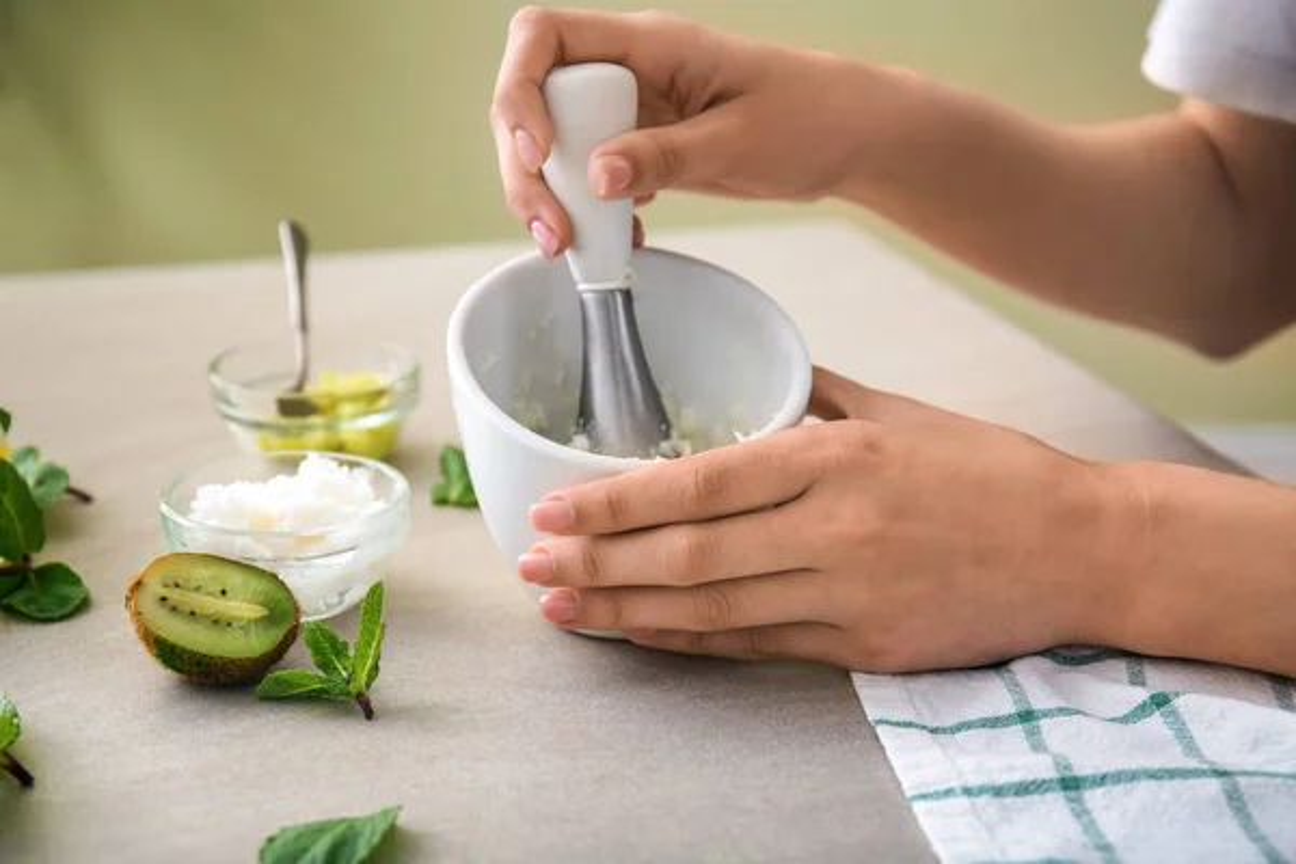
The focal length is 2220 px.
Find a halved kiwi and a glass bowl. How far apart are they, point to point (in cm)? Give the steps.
Halved kiwi: pixel (212, 616), depth ≈ 70.8 cm
Glass bowl: pixel (305, 549), depth ≈ 74.3 cm
Gap across the image ≈ 3.1 cm
Depth gap = 74.3 - 70.8 = 3.5 cm
Straight-line distance = √(gap across the image² + depth gap²) = √(3.1² + 3.5²) = 4.7 cm
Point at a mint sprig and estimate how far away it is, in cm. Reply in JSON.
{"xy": [335, 662], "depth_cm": 70.5}
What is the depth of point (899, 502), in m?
0.72
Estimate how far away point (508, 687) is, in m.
0.71
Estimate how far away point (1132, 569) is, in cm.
72.5
